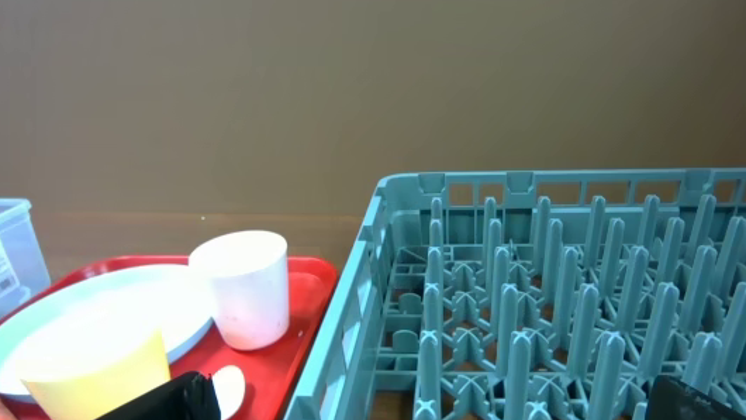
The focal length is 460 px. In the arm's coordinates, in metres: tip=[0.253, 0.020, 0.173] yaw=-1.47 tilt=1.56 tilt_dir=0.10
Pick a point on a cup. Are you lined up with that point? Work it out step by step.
Cup: at (239, 260)
Going straight down, the gripper lands: below the picture
Gap right in the picture ≈ -0.157 m
Gap up in the picture ≈ 0.253 m
Picture right, in the arm's axes = (cos(yaw), sin(yaw)) = (cos(-1.47), sin(-1.47)) = (0.101, -0.995)
Picture up, in the arm's axes = (-sin(yaw), cos(yaw)) = (0.995, 0.101)
Move = gap right * picture right + gap up * picture up = -0.157 * (0.101, -0.995) + 0.253 * (0.995, 0.101) = (0.236, 0.182) m
Target = tip + move = (0.253, 0.020) + (0.236, 0.182) = (0.489, 0.202) m
Length of the move = sqrt(0.236^2 + 0.182^2) = 0.298 m
Lined up (within 0.02 m)? 0.298 >= 0.02, so no
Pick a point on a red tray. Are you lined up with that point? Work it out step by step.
Red tray: at (270, 365)
Going straight down, the gripper lands: below the picture
Gap right in the picture ≈ -0.131 m
Gap up in the picture ≈ 0.212 m
Picture right, in the arm's axes = (cos(yaw), sin(yaw)) = (cos(-1.47), sin(-1.47)) = (0.101, -0.995)
Picture up, in the arm's axes = (-sin(yaw), cos(yaw)) = (0.995, 0.101)
Move = gap right * picture right + gap up * picture up = -0.131 * (0.101, -0.995) + 0.212 * (0.995, 0.101) = (0.198, 0.152) m
Target = tip + move = (0.253, 0.020) + (0.198, 0.152) = (0.451, 0.172) m
Length of the move = sqrt(0.198^2 + 0.152^2) = 0.250 m
Lined up (within 0.02 m)? 0.250 >= 0.02, so no
